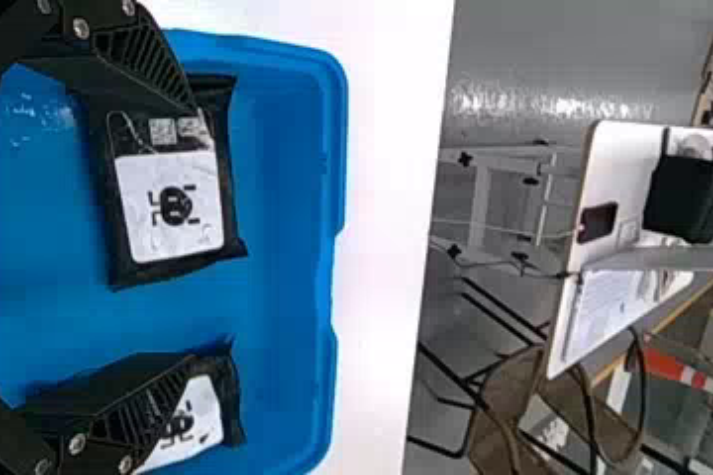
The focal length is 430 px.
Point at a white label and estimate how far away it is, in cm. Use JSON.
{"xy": [171, 198], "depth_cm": 26.4}
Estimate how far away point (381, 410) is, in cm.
52.5
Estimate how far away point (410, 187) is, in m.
0.452
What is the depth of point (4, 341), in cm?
25.1
